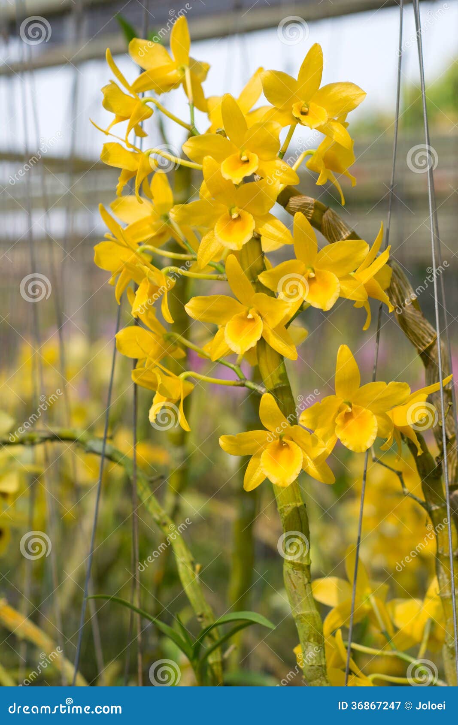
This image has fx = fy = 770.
Who's farther from the camera here, the hanging wire at column 134, row 492 or the green leaf at column 155, row 621?
hanging wire

Give your best guess for how wide the orchid stem at column 204, row 354 is. Report lengths in m. Just the number.
0.003

Can you tell how far the yellow orchid flower at column 232, row 215 is from the camera in m? Just the number.
0.347

how long is the thing, the orchid stem at column 204, row 354
Report lengths in m. Just the number.
0.045

